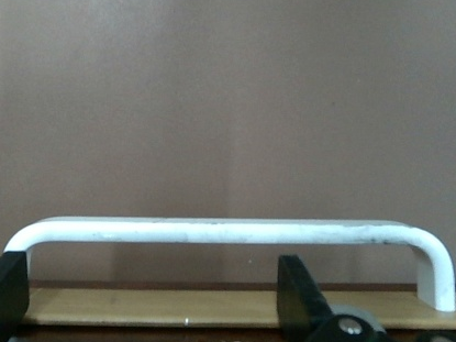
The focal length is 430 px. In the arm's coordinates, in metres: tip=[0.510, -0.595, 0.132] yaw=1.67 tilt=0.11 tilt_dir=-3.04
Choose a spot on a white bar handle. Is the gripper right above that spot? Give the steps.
White bar handle: at (435, 269)
Spot straight below the gripper: (165, 207)
Offset right in the image ~ 0.107 m
Offset up in the image ~ 0.001 m
Image right, in the arm's axes = (cos(yaw), sin(yaw)) = (cos(1.67), sin(1.67)) = (-0.099, 0.995)
Image up, in the arm's axes = (-sin(yaw), cos(yaw)) = (-0.995, -0.099)
Move = offset right * image right + offset up * image up = 0.107 * (-0.099, 0.995) + 0.001 * (-0.995, -0.099) = (-0.012, 0.106) m
New position = tip + move = (0.510, -0.595) + (-0.012, 0.106) = (0.498, -0.489) m
Length of the move = sqrt((-0.012)**2 + 0.106**2) = 0.107 m
Lined up (within 0.02 m)? 0.107 >= 0.02, so no
